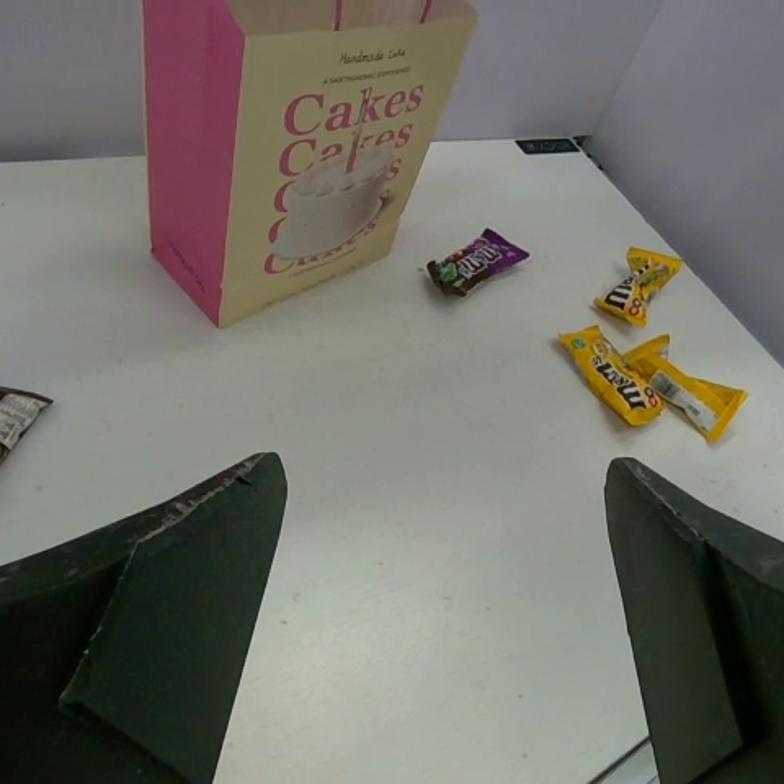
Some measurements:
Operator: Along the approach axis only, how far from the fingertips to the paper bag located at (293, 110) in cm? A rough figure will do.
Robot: 33cm.
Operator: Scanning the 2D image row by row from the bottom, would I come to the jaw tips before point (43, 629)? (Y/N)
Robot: N.
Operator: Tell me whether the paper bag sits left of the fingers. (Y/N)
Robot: Y.
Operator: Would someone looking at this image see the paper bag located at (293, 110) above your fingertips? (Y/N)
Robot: Y.
